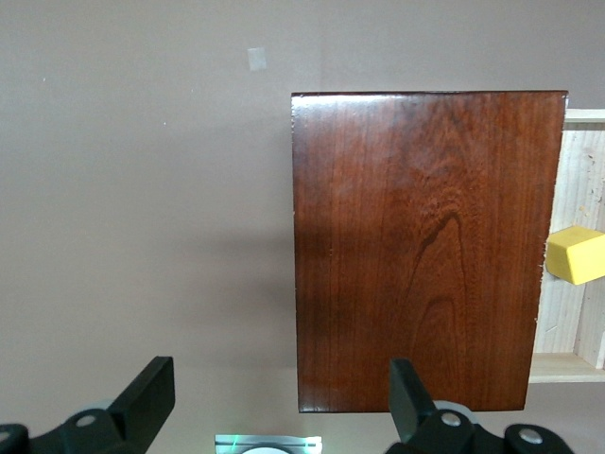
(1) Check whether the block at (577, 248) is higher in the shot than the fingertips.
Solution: yes
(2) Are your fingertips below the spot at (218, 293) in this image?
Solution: yes
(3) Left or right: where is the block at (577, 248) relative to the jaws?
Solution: right
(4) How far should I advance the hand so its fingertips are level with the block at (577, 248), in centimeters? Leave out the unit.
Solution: 25.1
